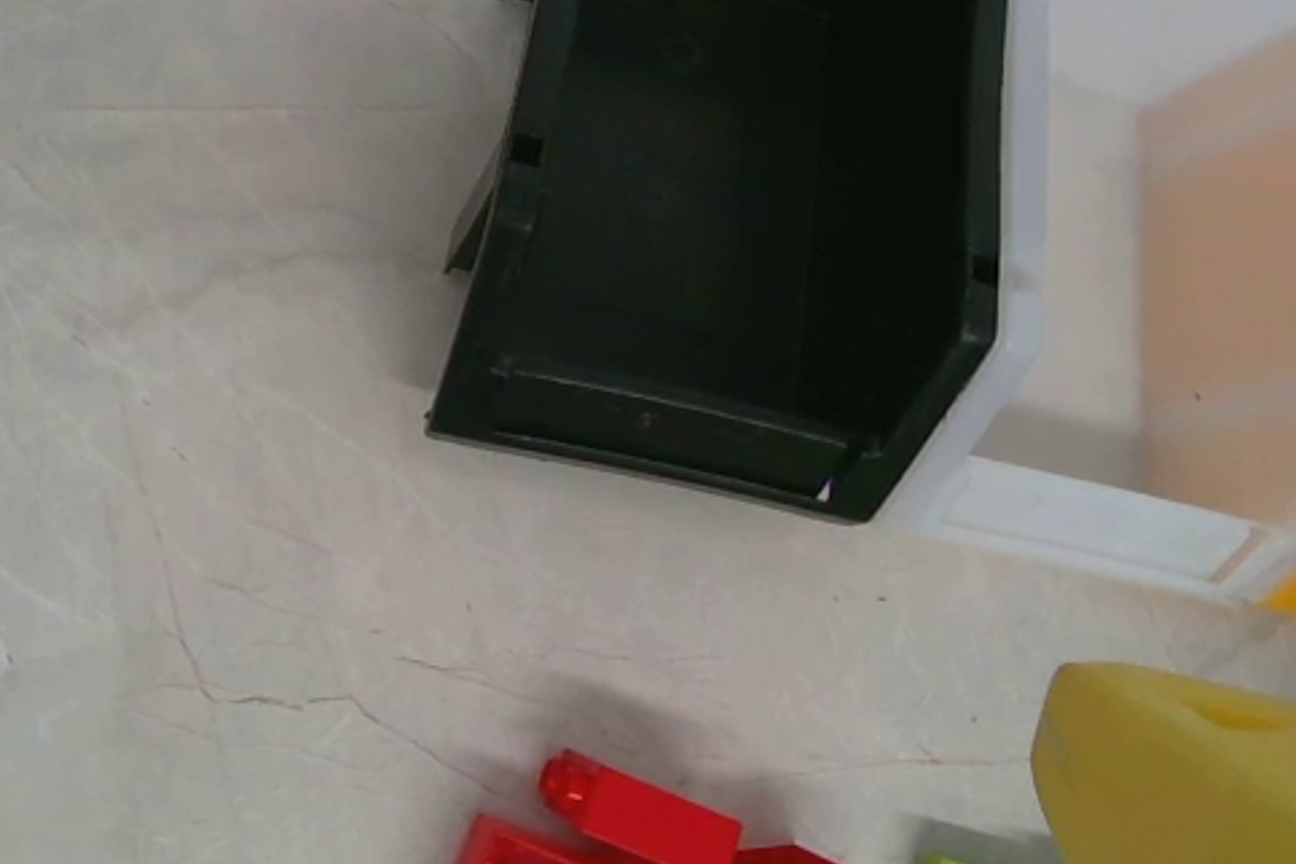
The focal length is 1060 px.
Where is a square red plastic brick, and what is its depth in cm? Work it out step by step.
Position in the image: (613, 806)
Endpoints: (543, 778), (733, 859)
Apparent size = sqrt((733 - 543)^2 + (859 - 778)^2) = 207 px
Actual size: about 4.8 cm
Distance = focal length * actual size / apparent size = 1060 * 4.8 / 207 = 24.6 cm
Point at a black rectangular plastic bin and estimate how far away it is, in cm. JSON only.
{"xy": [725, 234], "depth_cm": 31.9}
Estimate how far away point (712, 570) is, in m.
0.30
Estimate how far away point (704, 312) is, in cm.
31.2
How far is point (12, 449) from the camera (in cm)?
26.3
